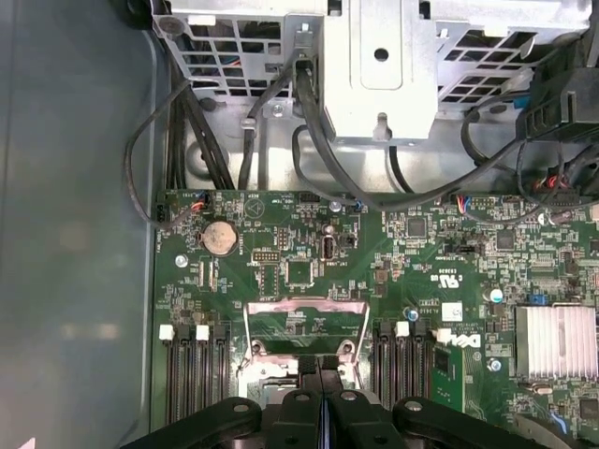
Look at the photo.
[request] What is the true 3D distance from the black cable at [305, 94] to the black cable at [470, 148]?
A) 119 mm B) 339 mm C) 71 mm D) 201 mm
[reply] A)
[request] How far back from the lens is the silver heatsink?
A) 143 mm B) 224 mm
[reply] B)
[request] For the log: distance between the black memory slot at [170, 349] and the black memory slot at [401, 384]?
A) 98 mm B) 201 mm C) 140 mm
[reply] C)
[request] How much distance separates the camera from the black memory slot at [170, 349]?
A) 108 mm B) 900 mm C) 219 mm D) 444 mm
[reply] C)
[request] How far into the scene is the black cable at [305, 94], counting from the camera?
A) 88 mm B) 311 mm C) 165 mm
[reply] C)
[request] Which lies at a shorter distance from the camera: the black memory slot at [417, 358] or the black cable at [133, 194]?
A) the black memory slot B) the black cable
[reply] B)
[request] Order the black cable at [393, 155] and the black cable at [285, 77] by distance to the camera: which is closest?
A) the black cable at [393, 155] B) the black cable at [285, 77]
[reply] B)
